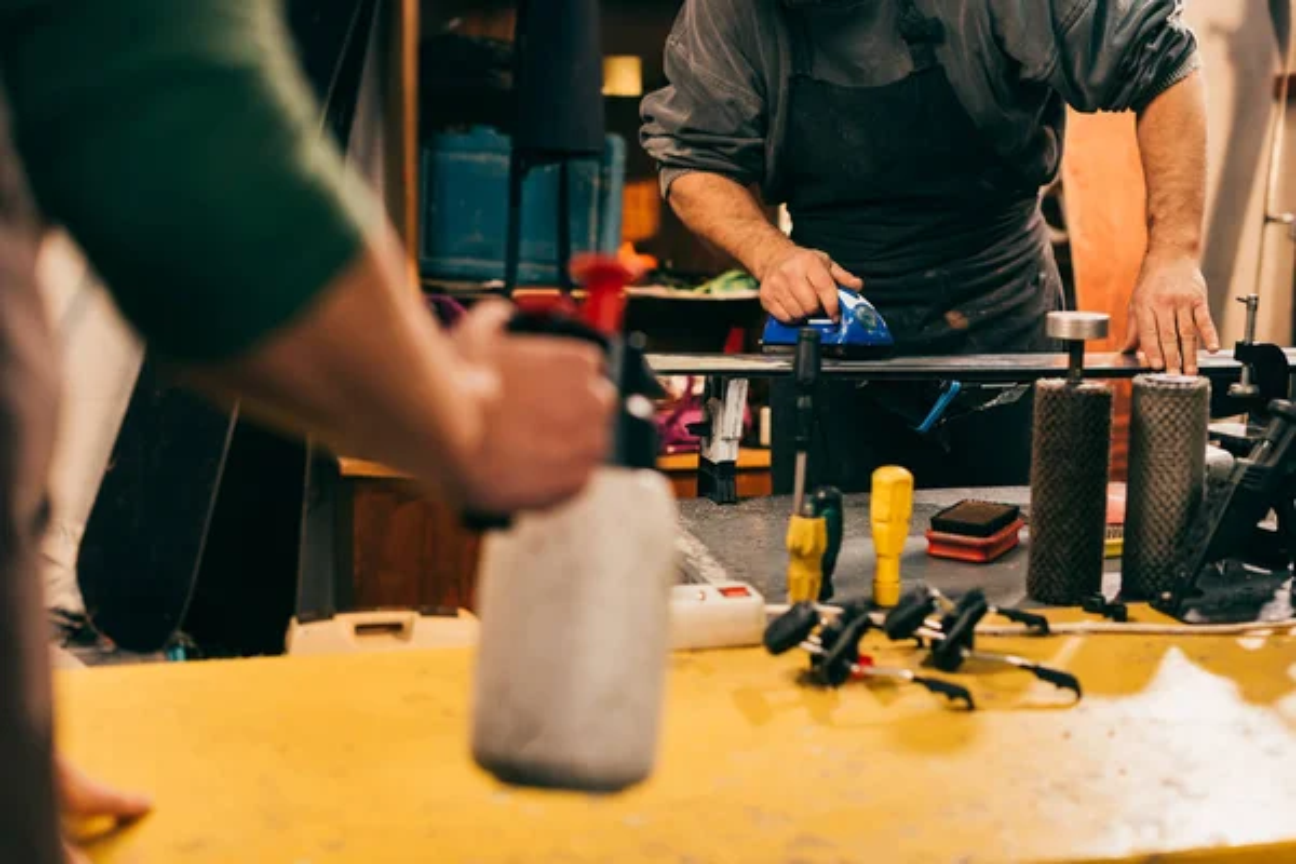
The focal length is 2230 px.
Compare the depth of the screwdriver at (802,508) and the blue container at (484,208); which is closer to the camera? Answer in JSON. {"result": "screwdriver"}
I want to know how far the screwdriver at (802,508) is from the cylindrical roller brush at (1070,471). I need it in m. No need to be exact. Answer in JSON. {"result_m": 0.2}
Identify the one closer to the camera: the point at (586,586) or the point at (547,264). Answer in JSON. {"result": "point at (586,586)"}
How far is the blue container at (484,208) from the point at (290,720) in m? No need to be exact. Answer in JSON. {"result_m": 1.6}
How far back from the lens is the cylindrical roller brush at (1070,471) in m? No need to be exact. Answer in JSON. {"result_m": 1.6}
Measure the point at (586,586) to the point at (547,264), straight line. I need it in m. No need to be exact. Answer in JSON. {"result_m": 1.9}
